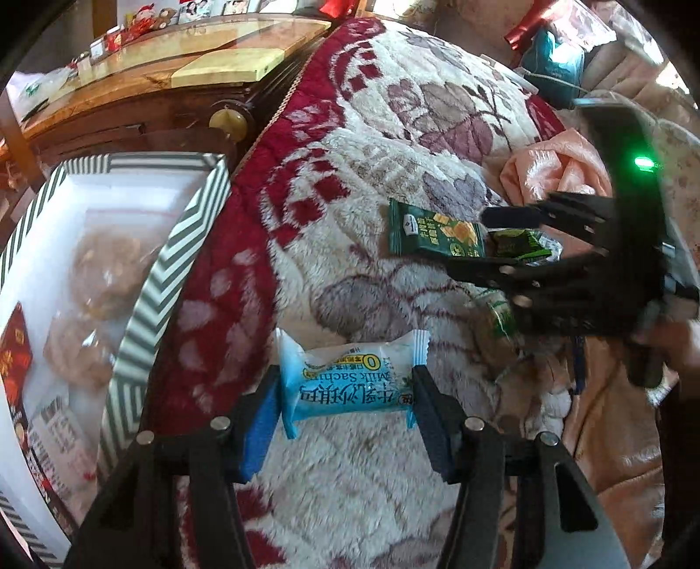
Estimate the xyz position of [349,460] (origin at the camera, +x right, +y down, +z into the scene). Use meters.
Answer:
(0.002, 0.090, 0.134)

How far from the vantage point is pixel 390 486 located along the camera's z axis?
131 millimetres

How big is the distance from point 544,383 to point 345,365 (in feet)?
0.544

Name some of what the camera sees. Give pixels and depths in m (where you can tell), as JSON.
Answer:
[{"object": "smaller green packet", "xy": [518, 244], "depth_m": 0.200}, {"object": "green cracker packet", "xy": [432, 233], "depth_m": 0.199}, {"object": "striped box", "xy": [174, 244], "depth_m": 0.119}, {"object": "light blue milk snack packet", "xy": [350, 385], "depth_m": 0.103}, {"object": "wooden cabinet", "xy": [153, 101]}]

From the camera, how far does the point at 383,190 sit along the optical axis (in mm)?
222

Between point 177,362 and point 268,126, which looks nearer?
point 177,362

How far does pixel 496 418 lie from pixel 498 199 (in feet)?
0.850

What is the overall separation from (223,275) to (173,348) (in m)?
0.059

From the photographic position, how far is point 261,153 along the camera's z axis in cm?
23.3

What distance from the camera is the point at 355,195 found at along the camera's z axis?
0.212 m

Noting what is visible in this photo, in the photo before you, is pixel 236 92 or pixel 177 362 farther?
pixel 236 92

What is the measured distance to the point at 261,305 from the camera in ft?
0.531

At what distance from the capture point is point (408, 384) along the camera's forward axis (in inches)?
4.31

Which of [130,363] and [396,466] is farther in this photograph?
[396,466]

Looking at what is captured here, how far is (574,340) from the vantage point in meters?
0.147

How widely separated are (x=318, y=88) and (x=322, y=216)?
240 millimetres

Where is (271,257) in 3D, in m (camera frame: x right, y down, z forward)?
(-0.051, -0.031, 0.178)

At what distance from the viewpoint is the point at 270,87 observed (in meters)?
0.381
